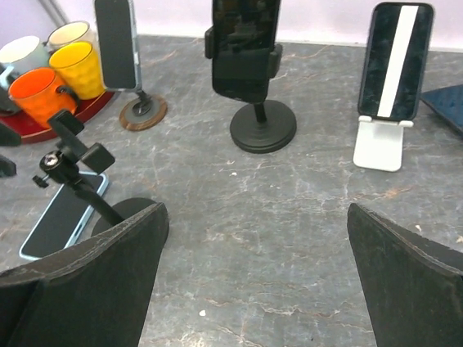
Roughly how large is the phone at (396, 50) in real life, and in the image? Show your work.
Physical size ≈ 14.6 cm
Endpoints: (385, 119), (404, 3)
Size in the image = √((404 − 385)² + (119 − 3)²) = 118 px
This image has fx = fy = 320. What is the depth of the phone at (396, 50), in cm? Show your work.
Distance = focal length × physical size / size in the image = 320 × 14.6 / 118 = 39.6 cm
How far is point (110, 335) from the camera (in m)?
0.094
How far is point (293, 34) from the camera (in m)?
0.702
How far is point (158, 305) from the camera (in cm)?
39.3
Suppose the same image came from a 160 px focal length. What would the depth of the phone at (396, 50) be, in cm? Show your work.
Distance = focal length × physical size / size in the image = 160 × 14.6 / 118 = 19.8 cm
